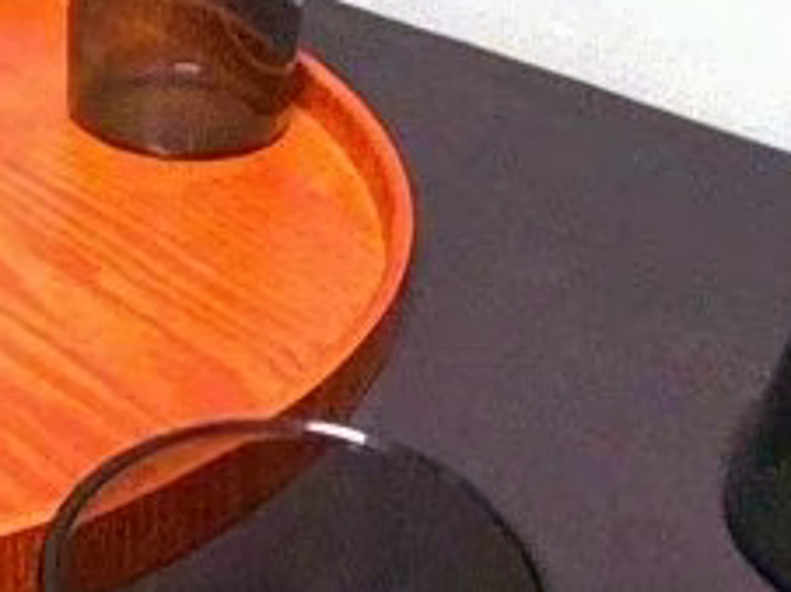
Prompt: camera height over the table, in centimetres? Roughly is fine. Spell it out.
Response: Seventeen centimetres.

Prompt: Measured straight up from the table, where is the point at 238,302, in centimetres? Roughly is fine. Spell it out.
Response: Zero centimetres.

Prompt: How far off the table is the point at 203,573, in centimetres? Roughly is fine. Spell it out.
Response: Three centimetres.

